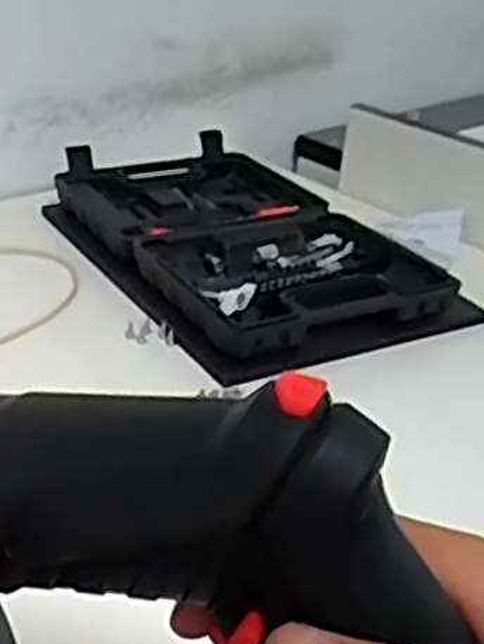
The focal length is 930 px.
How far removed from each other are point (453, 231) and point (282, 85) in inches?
14.70

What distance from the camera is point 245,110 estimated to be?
1.175 meters

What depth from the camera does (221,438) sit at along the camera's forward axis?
0.589ft

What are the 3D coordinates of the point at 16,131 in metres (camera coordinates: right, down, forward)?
(-0.219, -0.185, 0.889)

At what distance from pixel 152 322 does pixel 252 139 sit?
54.3 centimetres

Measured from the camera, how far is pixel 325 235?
81.7 cm

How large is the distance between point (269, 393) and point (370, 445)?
0.075 ft

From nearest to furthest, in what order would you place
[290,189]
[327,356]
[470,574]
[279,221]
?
[470,574]
[327,356]
[279,221]
[290,189]

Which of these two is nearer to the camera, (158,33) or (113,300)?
(113,300)

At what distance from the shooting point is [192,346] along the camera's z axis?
2.171ft

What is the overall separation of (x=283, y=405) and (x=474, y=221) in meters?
0.723

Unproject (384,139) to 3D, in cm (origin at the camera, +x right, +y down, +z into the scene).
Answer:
(14.0, -17.9, 92.8)

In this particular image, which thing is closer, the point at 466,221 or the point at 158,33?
the point at 466,221

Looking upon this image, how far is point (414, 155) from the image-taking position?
0.899 m

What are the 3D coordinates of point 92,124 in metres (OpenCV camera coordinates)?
(-0.152, -0.200, 0.935)

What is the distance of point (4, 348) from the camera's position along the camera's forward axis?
650 mm

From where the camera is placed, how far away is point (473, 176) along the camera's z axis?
2.771 ft

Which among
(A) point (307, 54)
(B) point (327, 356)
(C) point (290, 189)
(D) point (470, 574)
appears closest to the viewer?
(D) point (470, 574)

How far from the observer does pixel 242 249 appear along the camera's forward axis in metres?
0.771

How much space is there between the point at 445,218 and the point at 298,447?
74.8cm

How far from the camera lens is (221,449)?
17.8cm

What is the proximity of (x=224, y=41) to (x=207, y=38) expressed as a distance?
20mm

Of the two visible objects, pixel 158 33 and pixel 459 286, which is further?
pixel 158 33
